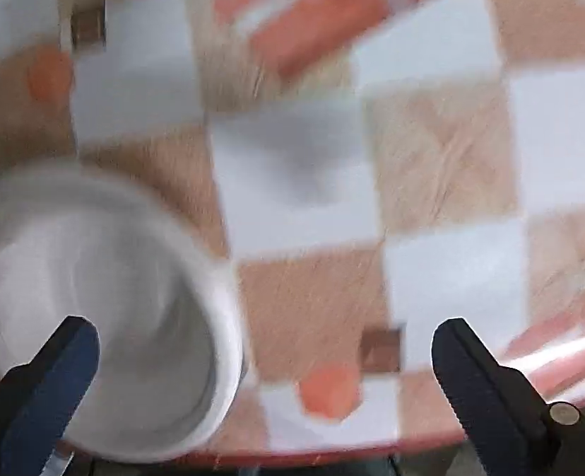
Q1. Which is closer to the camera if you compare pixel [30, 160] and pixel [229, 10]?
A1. pixel [229, 10]

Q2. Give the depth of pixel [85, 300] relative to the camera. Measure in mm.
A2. 248

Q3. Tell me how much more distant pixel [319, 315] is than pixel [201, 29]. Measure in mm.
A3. 42

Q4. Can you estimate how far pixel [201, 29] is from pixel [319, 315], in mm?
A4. 172

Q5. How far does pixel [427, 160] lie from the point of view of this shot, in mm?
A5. 220

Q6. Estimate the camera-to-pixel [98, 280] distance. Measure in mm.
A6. 243

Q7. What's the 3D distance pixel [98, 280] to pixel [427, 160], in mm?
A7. 200

